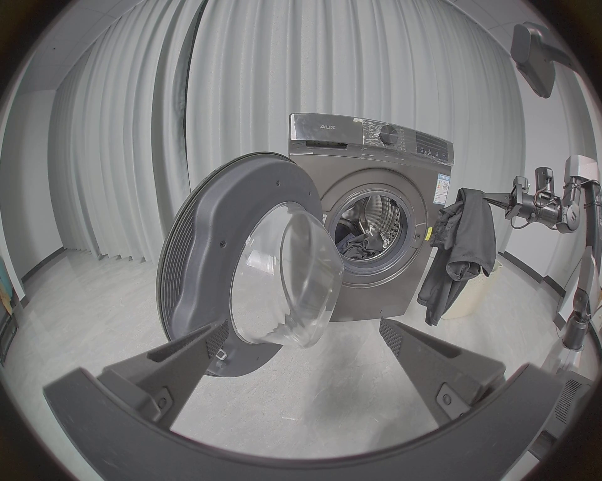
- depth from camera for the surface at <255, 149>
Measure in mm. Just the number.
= 901
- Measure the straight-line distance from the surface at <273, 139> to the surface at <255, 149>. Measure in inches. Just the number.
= 4.9
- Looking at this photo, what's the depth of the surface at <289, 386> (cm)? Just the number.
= 46.5
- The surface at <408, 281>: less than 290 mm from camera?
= no
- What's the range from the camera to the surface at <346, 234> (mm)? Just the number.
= 863
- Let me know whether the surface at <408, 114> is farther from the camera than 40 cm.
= yes
